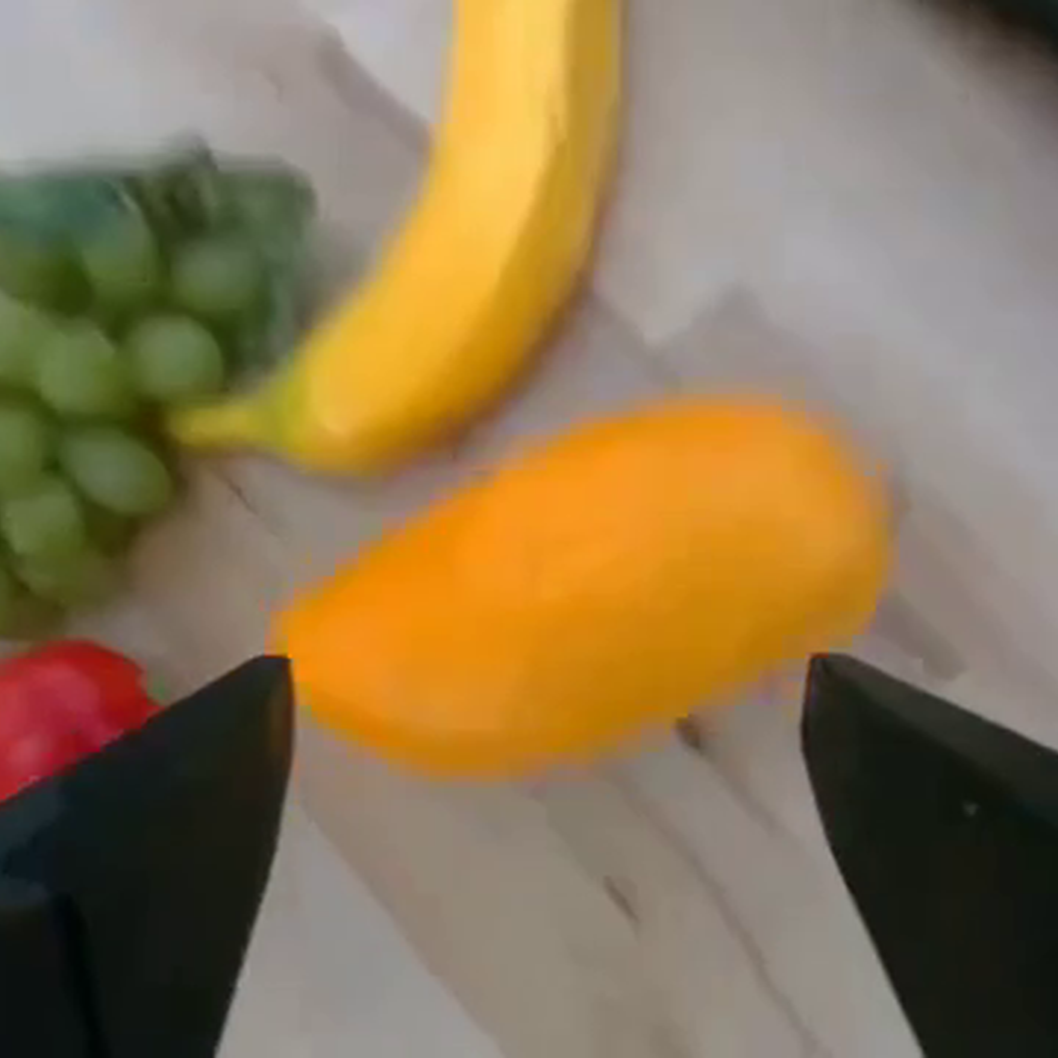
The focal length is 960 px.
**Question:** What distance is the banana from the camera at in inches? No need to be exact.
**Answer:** 8 inches

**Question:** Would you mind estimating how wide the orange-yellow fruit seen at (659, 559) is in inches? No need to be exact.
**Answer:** 2 inches

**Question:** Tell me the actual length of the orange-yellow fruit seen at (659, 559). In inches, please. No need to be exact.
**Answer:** 4 inches

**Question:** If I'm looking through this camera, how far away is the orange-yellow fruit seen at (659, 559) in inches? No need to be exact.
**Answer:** 6 inches

